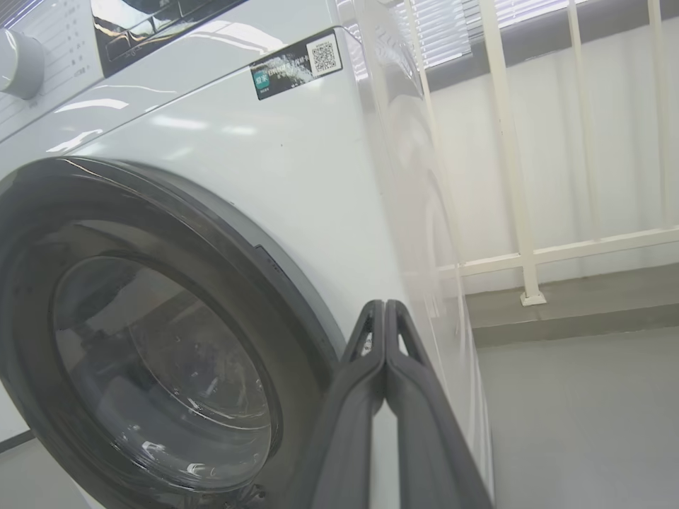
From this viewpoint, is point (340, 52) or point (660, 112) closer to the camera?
point (340, 52)

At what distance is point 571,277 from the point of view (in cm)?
114.3

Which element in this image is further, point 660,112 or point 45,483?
point 45,483

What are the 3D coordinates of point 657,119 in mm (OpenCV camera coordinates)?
(860, -373, 875)

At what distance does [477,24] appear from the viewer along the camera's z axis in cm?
96.6

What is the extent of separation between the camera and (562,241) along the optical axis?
1.06 m

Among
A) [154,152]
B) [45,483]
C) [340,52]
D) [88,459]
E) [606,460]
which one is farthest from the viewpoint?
[45,483]

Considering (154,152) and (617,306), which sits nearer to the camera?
(154,152)

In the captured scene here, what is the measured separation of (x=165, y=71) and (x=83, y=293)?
27.7 cm

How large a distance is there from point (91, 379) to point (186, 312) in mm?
188

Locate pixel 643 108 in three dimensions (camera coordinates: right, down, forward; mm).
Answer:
(820, -400, 881)

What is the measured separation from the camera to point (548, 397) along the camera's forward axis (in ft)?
2.53

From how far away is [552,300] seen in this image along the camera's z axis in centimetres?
106.9

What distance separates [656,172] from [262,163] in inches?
45.48

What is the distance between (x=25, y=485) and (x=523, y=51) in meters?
2.01

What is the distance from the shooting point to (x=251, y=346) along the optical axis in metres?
0.29

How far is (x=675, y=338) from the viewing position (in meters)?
0.80

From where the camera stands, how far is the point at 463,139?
1.07 metres

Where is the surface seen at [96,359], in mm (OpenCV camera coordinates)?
(-314, 137, 468)

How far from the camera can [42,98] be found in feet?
1.11

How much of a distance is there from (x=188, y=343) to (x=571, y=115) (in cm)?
111.5

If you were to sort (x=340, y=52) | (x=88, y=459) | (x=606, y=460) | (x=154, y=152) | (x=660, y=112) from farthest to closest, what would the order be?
(x=660, y=112) > (x=606, y=460) > (x=88, y=459) > (x=154, y=152) > (x=340, y=52)

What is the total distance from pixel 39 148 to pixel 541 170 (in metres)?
1.13
